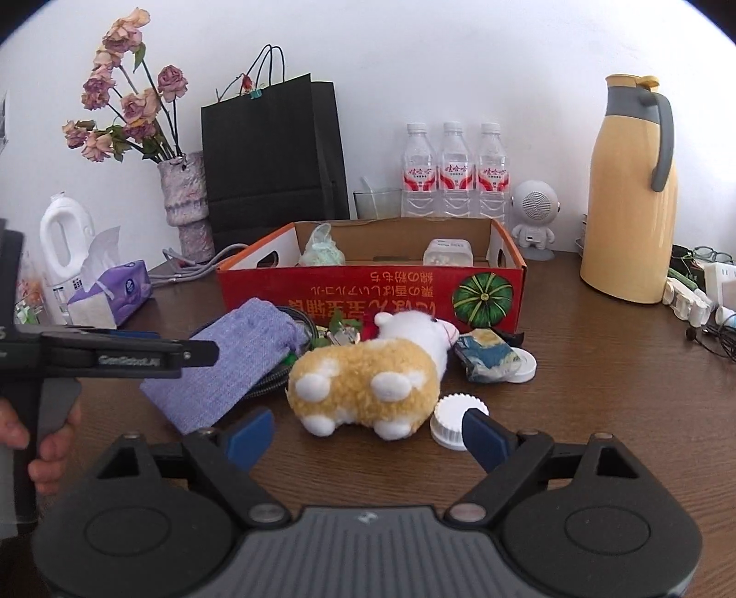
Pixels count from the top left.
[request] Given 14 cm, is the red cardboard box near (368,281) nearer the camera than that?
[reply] No.
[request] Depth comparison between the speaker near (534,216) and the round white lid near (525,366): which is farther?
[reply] The speaker.
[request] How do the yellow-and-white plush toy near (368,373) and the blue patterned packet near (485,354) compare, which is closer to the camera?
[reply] The yellow-and-white plush toy.
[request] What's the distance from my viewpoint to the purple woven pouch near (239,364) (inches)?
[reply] 10.0 in.
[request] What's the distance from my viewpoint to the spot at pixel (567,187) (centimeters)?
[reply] 50.0 cm.
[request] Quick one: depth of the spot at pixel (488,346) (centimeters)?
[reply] 26.2 cm.
